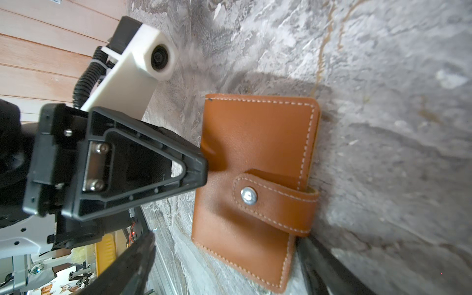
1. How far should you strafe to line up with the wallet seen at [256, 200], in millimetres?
Close to 18 mm right.
